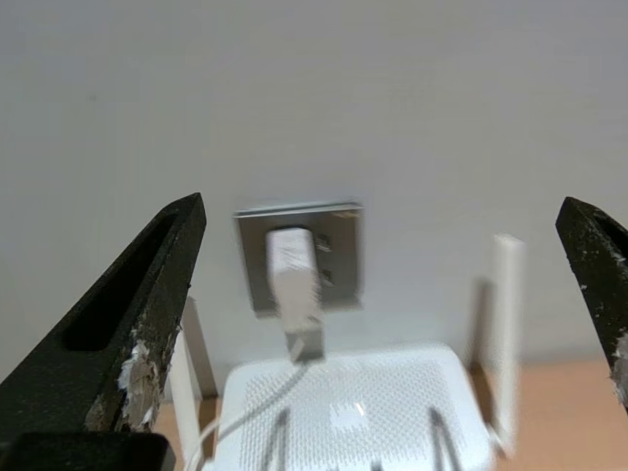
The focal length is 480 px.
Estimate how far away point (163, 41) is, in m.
0.297
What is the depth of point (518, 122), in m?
0.359
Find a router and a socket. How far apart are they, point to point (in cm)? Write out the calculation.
Router: at (349, 406), depth ≈ 41.0 cm
Socket: at (343, 253), depth ≈ 38.4 cm
Difference across the image ≈ 13.4 cm
Depth difference = 41.0 − 38.4 = 2.6 cm
Total distance = √(difference across the image² + depth difference²) = √(13.4² + 2.6²) = 13.6 cm
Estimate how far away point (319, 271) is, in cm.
38.9
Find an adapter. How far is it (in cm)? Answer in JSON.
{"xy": [292, 275], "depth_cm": 34.0}
